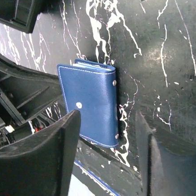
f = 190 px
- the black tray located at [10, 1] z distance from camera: 28.0 centimeters
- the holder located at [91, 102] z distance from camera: 23.3 centimeters
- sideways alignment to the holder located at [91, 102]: left by 2.2 centimeters
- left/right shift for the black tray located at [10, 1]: left by 14.5 centimeters
